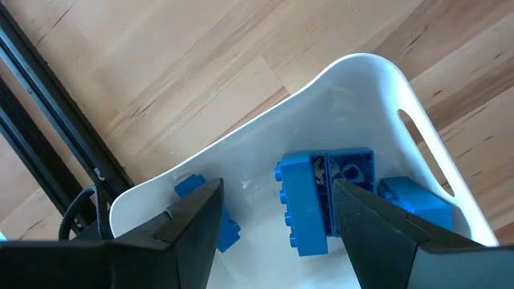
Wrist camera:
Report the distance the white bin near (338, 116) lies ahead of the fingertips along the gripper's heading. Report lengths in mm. 105 millimetres
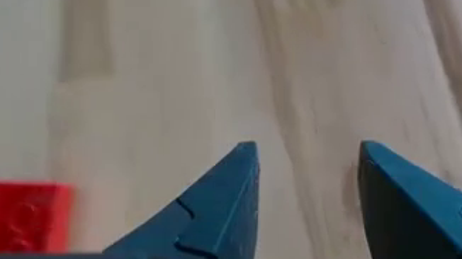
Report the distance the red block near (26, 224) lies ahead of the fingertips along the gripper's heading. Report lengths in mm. 77 millimetres
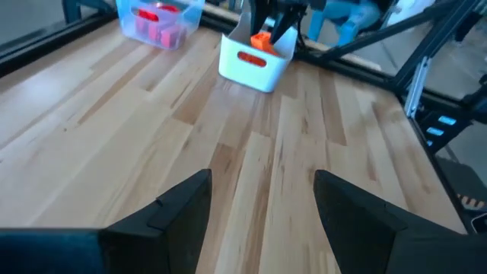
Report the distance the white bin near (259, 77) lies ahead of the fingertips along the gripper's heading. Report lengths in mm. 394 millimetres
